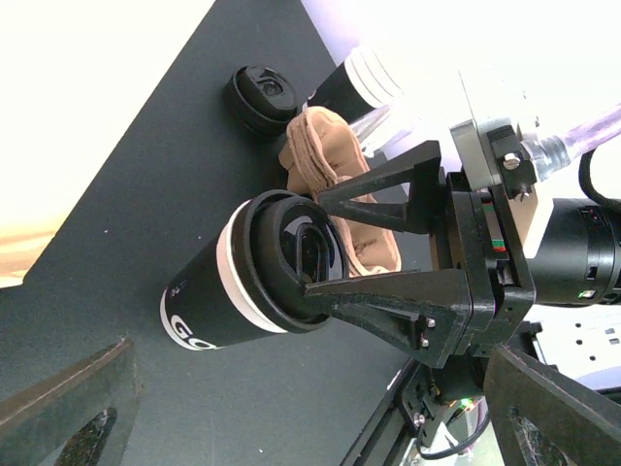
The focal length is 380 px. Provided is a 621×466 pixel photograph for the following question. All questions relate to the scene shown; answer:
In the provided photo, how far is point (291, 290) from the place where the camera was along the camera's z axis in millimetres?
201

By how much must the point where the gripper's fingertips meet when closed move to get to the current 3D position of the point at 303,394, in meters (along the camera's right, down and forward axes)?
(-0.009, 0.111, 0.252)

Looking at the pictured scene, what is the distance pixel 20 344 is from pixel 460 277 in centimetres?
23.7

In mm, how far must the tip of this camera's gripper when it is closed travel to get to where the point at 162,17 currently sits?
102

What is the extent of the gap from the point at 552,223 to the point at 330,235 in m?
0.12

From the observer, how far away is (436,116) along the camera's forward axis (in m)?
0.72

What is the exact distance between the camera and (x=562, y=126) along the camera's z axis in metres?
0.63

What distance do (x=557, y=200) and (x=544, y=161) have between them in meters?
0.08

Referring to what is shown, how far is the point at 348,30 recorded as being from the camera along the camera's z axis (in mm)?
774

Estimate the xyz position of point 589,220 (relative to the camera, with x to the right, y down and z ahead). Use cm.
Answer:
(13.3, -0.7, 18.0)

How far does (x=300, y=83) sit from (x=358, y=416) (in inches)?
18.83

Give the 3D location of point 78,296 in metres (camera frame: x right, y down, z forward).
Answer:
(-0.151, 0.039, 0.243)

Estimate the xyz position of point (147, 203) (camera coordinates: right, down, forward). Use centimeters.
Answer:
(-13.4, -2.7, 31.0)

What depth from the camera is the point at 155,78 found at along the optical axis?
12.2 centimetres

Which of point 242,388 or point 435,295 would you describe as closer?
point 435,295

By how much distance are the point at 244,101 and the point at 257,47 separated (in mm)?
180

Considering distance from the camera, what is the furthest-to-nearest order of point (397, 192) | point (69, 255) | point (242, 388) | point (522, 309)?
point (397, 192) > point (242, 388) > point (69, 255) > point (522, 309)

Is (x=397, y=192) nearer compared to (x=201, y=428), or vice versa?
(x=201, y=428)

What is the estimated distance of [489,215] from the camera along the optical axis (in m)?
0.18

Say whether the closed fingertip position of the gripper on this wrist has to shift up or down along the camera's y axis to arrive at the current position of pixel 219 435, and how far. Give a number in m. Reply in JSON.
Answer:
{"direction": "down", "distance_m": 0.111}

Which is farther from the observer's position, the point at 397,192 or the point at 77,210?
the point at 397,192

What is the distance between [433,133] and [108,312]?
0.65 m

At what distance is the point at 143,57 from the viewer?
0.370 feet

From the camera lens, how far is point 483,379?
1.474ft

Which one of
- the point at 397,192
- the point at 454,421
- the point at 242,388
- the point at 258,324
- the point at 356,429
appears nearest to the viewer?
the point at 258,324

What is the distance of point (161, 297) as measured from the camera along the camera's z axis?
285 mm

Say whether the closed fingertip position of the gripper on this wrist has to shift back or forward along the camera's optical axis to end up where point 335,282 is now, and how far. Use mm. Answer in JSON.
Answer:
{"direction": "forward", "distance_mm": 93}
